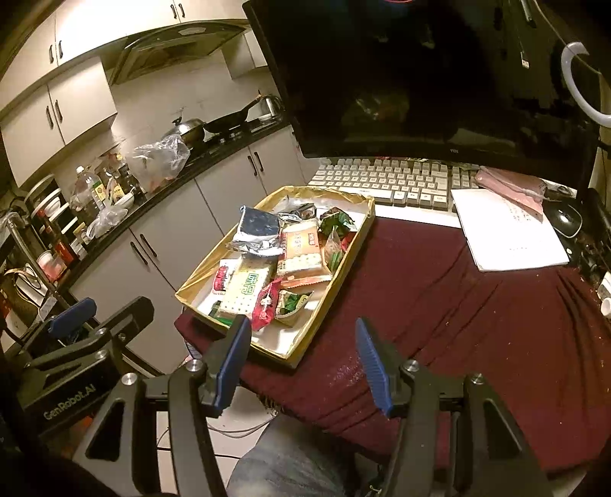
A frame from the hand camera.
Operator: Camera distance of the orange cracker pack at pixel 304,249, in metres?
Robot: 0.302 m.
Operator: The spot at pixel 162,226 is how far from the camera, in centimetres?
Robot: 88.5 cm.
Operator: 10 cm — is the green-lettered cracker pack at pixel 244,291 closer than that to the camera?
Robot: No.
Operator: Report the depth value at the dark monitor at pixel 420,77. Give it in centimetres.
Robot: 28.8 cm.
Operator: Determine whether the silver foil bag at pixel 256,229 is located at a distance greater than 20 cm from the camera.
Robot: Yes.
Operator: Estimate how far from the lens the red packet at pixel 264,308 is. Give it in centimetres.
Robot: 24.5 cm.
